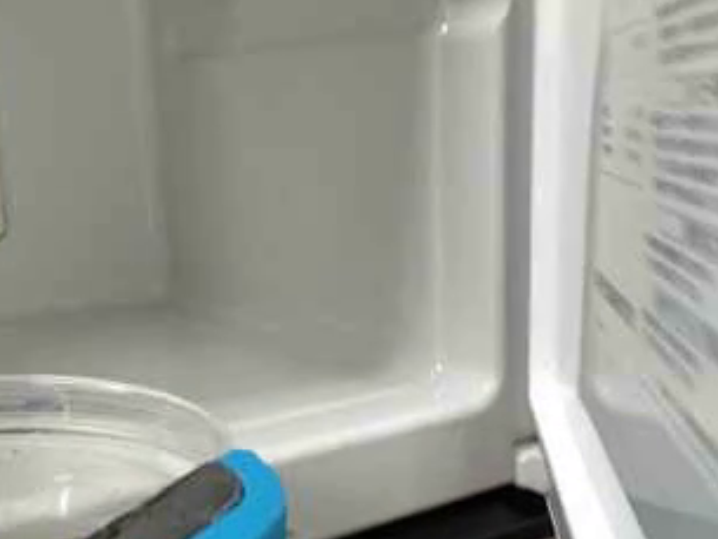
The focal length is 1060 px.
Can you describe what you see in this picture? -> A clear round dish and a blue and dark grey gripper tip are in front of the open, empty-looking interior of a white appliance, with a door covered in blurry print on the right.
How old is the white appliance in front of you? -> I can't tell its age from the photo.
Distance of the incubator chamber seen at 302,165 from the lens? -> 440 millimeters
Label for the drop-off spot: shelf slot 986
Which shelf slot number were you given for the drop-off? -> Slot 986
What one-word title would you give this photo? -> Chamber
